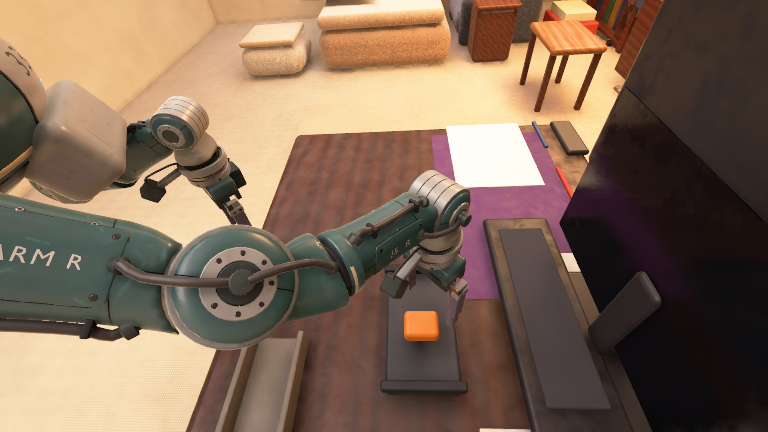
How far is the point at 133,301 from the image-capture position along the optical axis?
19.2 centimetres

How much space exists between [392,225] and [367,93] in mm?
2762

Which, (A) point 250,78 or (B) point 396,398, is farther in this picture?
(A) point 250,78

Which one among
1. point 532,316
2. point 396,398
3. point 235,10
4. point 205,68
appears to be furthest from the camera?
point 235,10

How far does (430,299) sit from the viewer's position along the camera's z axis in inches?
23.48

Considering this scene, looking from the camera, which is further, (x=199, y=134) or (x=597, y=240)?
(x=597, y=240)

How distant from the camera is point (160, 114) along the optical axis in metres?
0.417

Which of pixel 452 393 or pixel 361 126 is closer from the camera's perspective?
pixel 452 393

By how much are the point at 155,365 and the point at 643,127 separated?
5.744ft

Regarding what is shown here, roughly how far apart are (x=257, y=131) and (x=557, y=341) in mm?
2547

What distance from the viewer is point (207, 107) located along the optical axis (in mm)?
2890

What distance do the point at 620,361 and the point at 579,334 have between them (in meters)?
0.065

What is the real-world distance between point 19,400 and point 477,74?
3.488 metres

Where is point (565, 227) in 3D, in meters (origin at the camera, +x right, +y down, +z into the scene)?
(0.347, 0.022, 0.624)

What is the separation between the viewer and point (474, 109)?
2.536 meters

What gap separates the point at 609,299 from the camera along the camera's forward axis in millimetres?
492

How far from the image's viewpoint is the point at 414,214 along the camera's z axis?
0.312 meters

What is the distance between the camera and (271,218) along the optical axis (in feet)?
2.666

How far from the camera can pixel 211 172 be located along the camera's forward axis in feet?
1.582

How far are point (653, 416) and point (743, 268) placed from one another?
0.767 feet

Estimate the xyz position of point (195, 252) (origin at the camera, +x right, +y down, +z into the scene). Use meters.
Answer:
(-0.118, 0.023, 0.204)

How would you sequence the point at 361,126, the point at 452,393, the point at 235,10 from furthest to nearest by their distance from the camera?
the point at 235,10, the point at 361,126, the point at 452,393

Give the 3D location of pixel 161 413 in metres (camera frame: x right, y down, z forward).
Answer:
(-0.840, 0.745, 1.231)
